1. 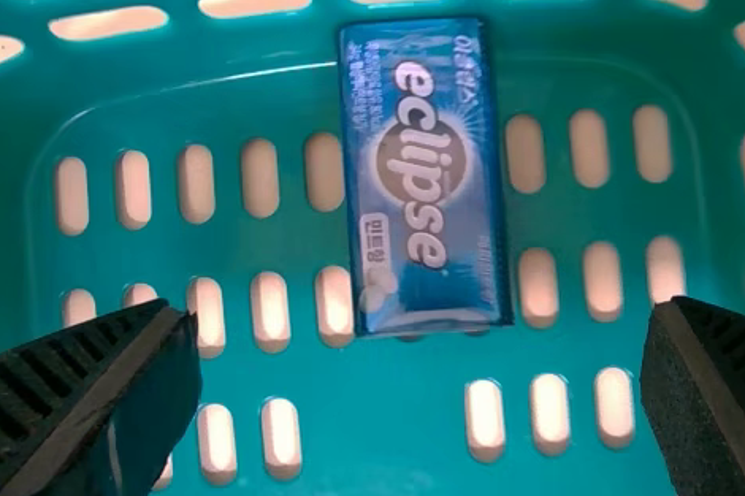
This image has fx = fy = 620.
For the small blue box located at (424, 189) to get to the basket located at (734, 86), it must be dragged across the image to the right.
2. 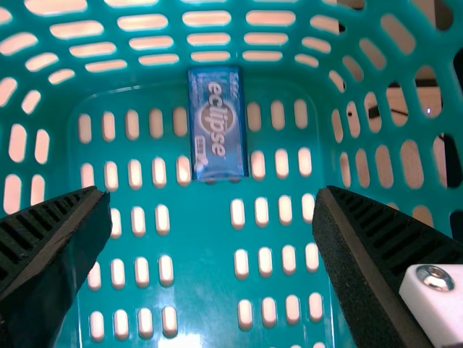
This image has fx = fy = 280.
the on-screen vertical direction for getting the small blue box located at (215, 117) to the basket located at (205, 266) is down
